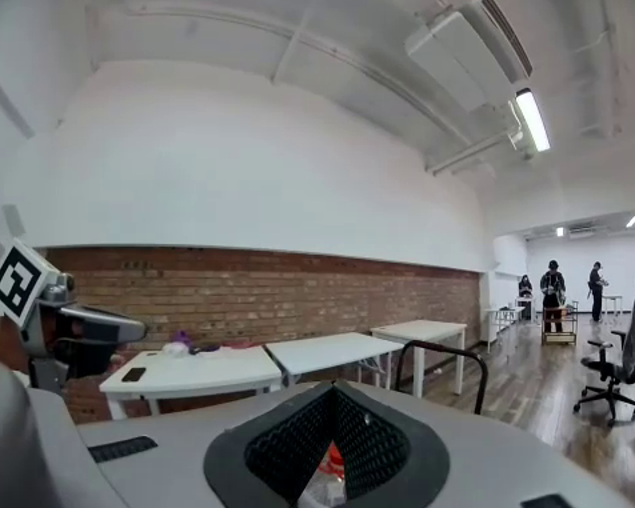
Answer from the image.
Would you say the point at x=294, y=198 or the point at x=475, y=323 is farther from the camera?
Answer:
point at x=475, y=323
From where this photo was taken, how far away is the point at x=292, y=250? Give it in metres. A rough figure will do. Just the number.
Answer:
1.5
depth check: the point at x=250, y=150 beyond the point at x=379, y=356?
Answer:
No.
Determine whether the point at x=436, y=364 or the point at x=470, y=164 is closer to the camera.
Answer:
point at x=436, y=364
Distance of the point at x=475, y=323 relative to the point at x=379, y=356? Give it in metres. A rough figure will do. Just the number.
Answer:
2.5
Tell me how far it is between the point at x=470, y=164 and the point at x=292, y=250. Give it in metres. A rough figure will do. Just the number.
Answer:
3.2
